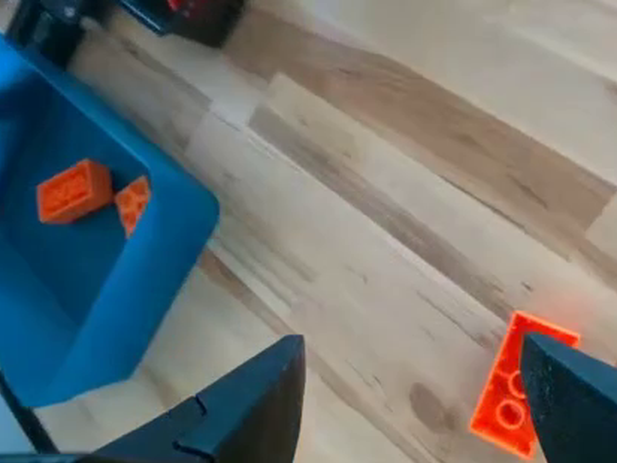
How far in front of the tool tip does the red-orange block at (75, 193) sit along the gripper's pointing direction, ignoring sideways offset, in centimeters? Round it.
roughly 28 cm
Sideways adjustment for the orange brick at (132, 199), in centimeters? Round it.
19 cm to the left
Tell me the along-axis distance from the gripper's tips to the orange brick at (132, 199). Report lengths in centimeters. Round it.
roughly 25 cm
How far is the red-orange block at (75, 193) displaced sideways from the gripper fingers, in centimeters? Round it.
25 cm to the left
